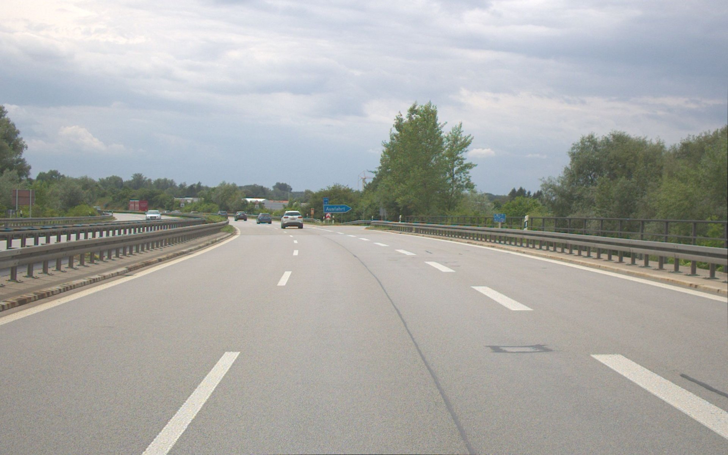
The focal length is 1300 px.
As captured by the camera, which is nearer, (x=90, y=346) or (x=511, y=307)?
(x=90, y=346)

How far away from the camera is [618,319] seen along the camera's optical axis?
1777cm

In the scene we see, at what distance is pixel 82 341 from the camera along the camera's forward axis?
15.1 m

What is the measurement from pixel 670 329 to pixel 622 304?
416cm

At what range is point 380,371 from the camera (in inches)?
484

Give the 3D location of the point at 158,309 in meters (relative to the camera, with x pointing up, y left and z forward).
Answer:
(-1.31, 3.08, 19.73)

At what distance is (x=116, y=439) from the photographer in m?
8.63

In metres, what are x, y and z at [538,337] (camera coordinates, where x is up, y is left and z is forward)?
(-1.34, -2.10, 15.39)

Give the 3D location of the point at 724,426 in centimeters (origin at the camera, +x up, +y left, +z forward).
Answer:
(-141, -253, 905)

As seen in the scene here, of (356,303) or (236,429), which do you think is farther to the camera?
(356,303)

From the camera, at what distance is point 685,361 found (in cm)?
1279

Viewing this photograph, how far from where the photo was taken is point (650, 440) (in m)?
8.57

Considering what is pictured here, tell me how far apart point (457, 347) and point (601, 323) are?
350 cm

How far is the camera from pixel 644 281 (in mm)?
26408

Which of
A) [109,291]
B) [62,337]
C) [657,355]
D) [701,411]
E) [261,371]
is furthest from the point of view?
[109,291]

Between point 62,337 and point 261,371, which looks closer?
point 261,371

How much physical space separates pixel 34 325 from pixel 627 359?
813 centimetres

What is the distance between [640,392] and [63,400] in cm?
471

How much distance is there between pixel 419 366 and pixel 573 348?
2.20 meters

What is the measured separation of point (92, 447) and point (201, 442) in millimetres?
695

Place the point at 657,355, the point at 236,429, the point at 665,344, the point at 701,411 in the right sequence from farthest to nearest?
the point at 665,344 → the point at 657,355 → the point at 701,411 → the point at 236,429

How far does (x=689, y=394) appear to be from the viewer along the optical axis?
1052 centimetres

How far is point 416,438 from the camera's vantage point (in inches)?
340
